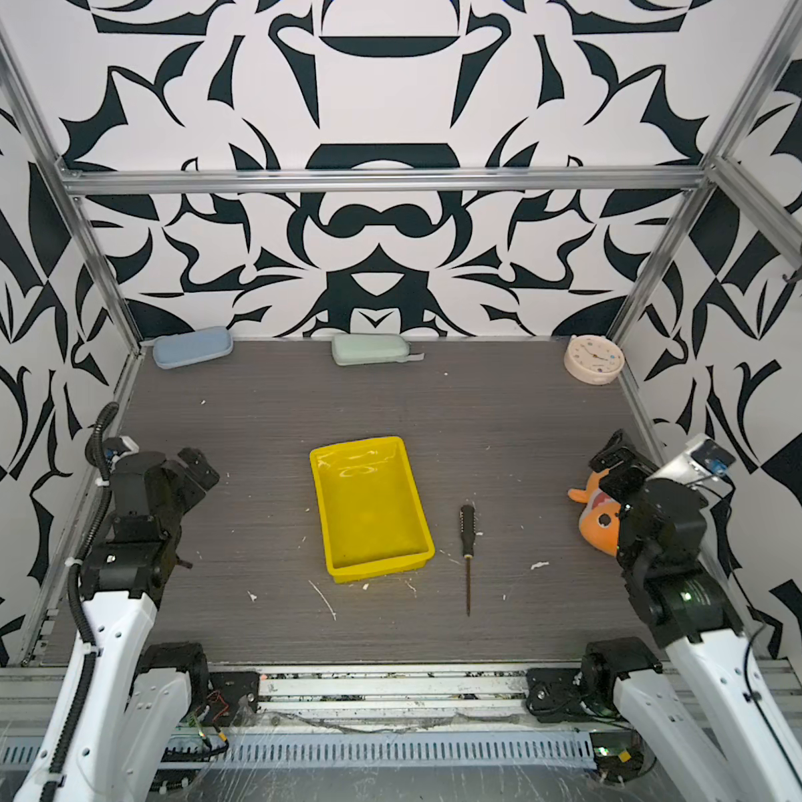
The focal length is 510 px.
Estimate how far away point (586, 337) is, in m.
1.199
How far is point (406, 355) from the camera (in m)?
1.176
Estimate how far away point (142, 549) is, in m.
0.546
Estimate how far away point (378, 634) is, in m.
0.816
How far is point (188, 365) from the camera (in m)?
1.177
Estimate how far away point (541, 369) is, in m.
1.183
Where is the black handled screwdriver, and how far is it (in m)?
(466, 518), 0.923 m
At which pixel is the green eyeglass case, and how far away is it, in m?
(347, 350), 1.171 m
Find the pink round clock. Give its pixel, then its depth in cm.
(593, 359), 116.5 cm
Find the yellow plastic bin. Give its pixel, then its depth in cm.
(372, 521), 93.0 cm
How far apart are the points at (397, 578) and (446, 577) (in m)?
0.086
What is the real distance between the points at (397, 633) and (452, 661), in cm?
9.2
